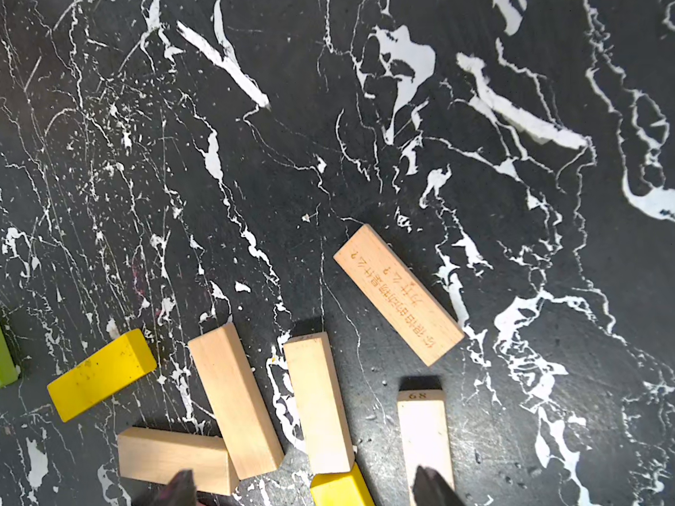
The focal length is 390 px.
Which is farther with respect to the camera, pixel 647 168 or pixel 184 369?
pixel 184 369

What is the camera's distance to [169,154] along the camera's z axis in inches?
9.98

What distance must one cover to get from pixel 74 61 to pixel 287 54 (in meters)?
0.16

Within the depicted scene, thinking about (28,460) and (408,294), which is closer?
(408,294)

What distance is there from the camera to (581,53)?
0.20 meters

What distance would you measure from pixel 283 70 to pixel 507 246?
15.7cm

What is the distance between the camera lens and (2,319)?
0.991 ft

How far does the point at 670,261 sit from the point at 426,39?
15.4cm

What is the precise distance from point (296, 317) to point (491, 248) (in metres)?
0.12

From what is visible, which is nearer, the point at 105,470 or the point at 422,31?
the point at 422,31

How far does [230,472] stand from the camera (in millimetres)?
241

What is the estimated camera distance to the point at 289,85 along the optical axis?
23.1 centimetres

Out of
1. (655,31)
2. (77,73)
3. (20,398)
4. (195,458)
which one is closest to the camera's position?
(655,31)

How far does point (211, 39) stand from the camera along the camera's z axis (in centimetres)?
24.1

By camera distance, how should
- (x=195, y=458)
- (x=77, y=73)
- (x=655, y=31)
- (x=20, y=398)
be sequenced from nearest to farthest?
(x=655, y=31), (x=195, y=458), (x=77, y=73), (x=20, y=398)

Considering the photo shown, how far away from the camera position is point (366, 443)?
0.23 meters

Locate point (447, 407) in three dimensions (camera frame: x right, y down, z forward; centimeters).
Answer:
(6.1, 8.2, 22.0)

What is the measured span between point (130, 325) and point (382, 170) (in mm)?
205

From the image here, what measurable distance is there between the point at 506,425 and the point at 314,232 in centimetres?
14.6

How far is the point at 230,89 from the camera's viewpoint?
9.47 inches

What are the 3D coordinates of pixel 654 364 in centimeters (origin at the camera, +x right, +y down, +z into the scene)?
(15.2, 5.1, 19.5)

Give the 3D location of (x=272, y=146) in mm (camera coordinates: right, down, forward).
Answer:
(-41, -60, 236)

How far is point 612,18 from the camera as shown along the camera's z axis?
0.19 meters
